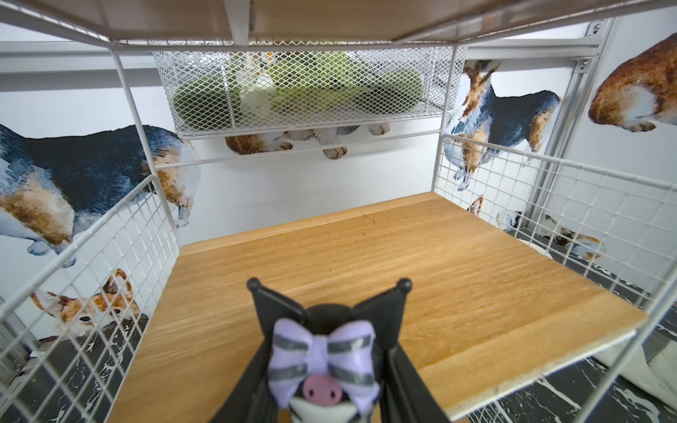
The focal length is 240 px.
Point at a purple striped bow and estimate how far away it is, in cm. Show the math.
Position in the image: (306, 354)
Opposite edges: (269, 365), (372, 367)
Size in pixels = sqrt((372 - 269)^2 + (367 - 365)^2) = 103 px
Physical size ≈ 2.8 cm
Depth = focal length * physical size / size in pixels = 240 * 2.8 / 103 = 6.5 cm
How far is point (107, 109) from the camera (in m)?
0.34
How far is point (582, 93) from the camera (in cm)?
54.2
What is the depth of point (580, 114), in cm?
56.1
